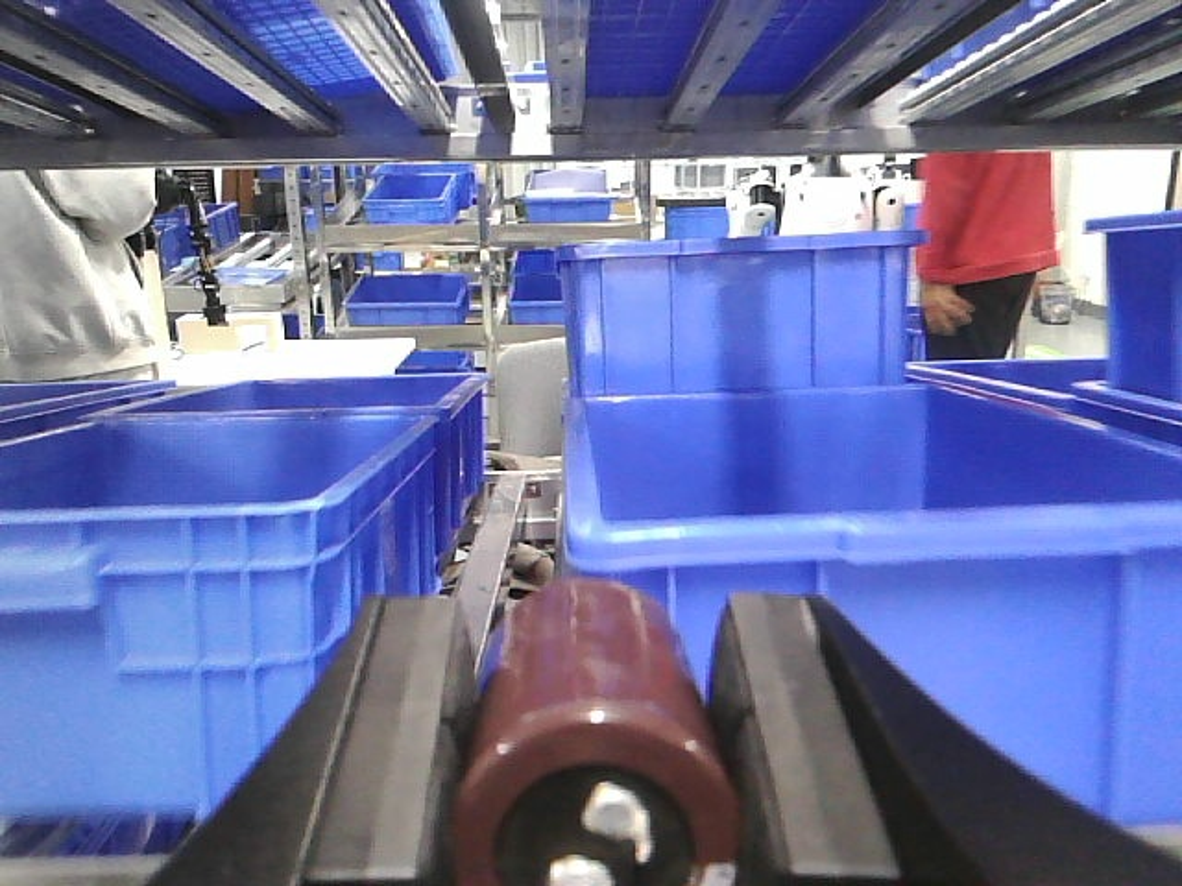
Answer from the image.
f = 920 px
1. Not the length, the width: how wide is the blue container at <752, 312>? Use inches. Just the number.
5.4
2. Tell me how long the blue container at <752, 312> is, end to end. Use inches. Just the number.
11.8
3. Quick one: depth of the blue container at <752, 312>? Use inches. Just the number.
32.3
